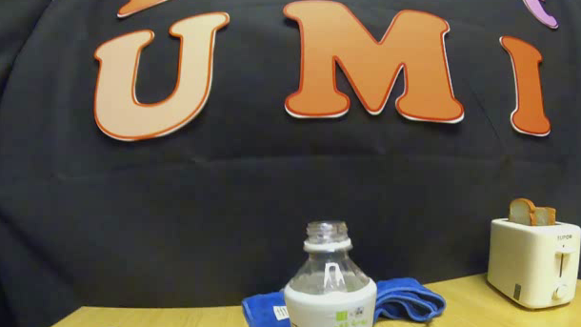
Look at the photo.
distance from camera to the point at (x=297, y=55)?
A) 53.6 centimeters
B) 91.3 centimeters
A
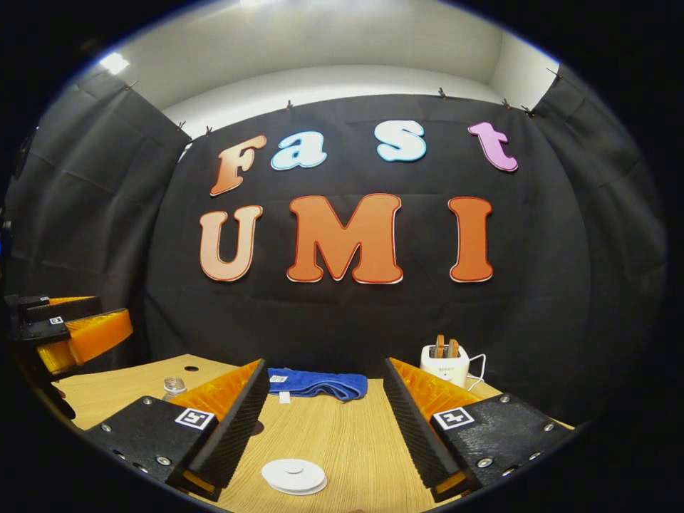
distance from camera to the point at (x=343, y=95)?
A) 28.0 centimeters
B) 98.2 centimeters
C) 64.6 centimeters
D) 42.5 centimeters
B
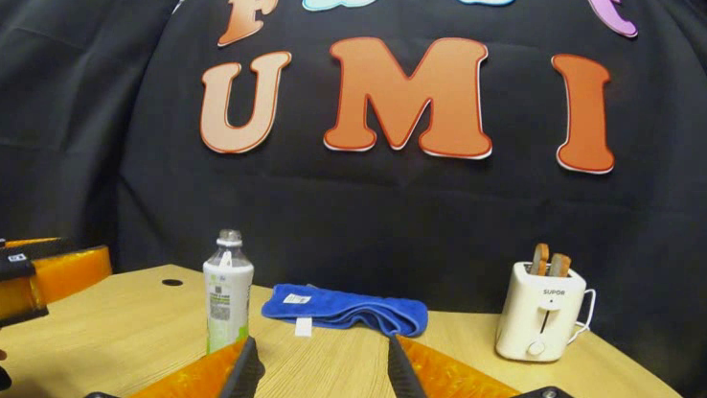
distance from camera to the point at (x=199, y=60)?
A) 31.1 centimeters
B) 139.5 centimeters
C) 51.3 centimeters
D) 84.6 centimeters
D
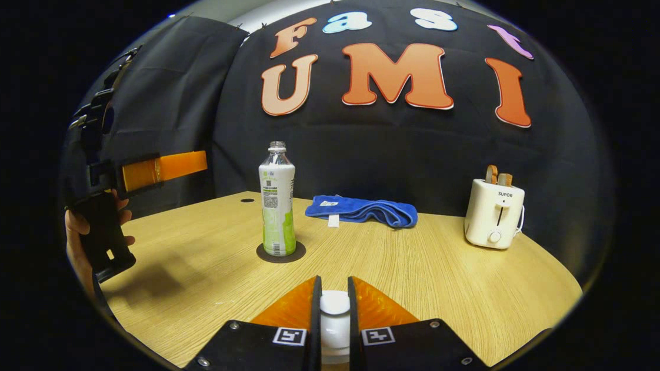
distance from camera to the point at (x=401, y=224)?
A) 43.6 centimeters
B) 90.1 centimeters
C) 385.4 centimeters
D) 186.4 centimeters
A
